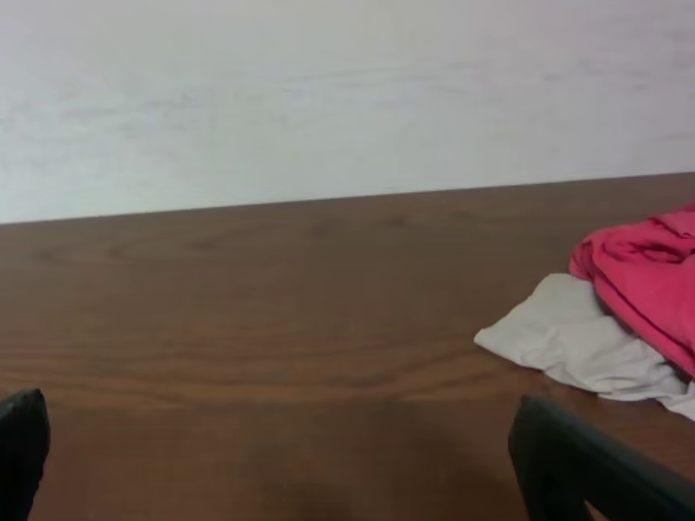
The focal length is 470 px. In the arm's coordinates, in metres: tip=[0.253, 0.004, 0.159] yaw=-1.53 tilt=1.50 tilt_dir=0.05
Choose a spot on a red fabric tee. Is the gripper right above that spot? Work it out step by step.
Red fabric tee: pixel (662, 265)
Going straight down, the gripper lands: below the image
Gap right in the image ≈ 0.254 m
Gap up in the image ≈ 0.223 m
Image right, in the arm's axes = (cos(yaw), sin(yaw)) = (cos(-1.53), sin(-1.53)) = (0.041, -0.999)
Image up, in the arm's axes = (-sin(yaw), cos(yaw)) = (0.999, 0.041)
Move = gap right · image right + gap up · image up = 0.254 · (0.041, -0.999) + 0.223 · (0.999, 0.041) = (0.233, -0.245) m
New position = tip + move = (0.253, 0.004) + (0.233, -0.245) = (0.486, -0.241) m
Length of the move = √(0.233² + (-0.245)²) = 0.338 m
Lined up (within 0.02 m)? 0.338 ≥ 0.02, so no
